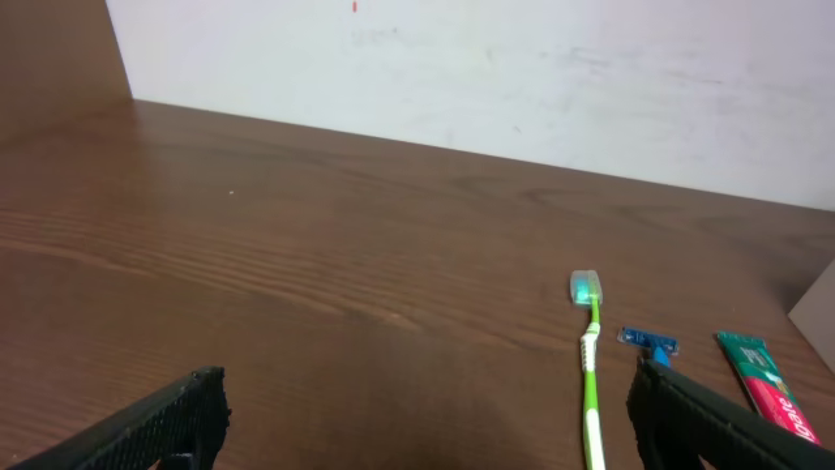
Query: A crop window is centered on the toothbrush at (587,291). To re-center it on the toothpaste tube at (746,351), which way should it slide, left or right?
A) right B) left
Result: A
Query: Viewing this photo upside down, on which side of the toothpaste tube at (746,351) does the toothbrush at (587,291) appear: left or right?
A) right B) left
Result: A
